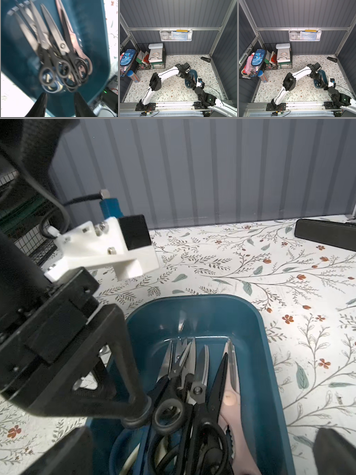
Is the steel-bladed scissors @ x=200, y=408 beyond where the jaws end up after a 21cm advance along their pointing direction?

no

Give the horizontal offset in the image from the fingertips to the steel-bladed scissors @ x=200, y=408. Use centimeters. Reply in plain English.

About 0.6cm to the left, I think.

